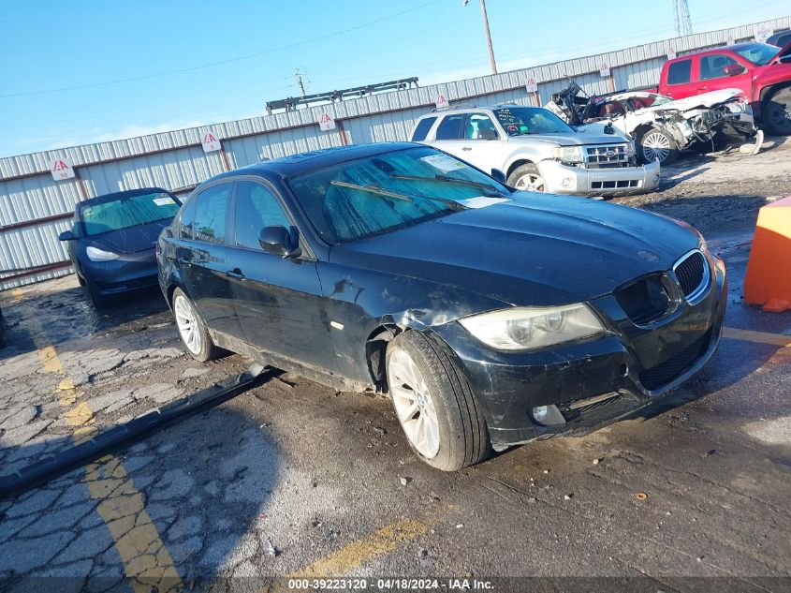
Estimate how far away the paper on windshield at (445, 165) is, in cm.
489.5
